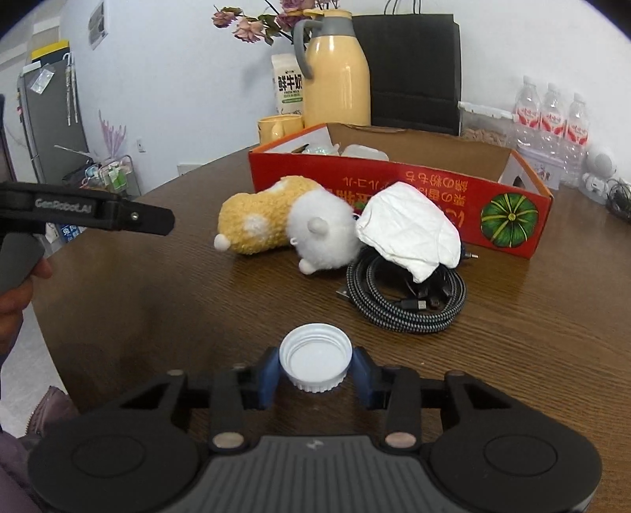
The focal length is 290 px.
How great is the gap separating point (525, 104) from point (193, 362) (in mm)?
723

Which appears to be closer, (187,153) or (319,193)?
(319,193)

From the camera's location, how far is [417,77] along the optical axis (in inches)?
18.48

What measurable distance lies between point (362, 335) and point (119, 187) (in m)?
1.808

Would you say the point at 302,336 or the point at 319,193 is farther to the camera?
the point at 319,193

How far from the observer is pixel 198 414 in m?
0.148

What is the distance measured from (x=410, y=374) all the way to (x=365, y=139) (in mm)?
458

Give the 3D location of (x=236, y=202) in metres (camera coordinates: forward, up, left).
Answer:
(0.242, 0.072, 0.069)

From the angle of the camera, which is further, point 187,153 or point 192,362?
point 187,153

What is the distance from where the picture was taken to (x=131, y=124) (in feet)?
4.206

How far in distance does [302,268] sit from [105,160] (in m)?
2.350

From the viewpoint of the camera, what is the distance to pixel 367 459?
0.050 m

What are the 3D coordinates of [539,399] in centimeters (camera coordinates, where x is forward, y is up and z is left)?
(13.2, -7.1, -13.8)

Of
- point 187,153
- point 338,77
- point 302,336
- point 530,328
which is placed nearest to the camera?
point 302,336

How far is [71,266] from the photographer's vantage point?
292 mm

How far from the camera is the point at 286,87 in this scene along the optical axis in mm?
572

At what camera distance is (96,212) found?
0.376 ft

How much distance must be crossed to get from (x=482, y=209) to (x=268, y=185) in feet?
0.759

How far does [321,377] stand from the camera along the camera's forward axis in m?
0.128

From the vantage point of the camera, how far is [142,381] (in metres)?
0.164

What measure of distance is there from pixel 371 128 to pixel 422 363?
1.345 ft

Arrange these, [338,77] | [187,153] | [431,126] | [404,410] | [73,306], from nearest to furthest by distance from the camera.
[404,410] → [73,306] → [338,77] → [431,126] → [187,153]

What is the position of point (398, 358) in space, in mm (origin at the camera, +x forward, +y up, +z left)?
(171, -45, -50)
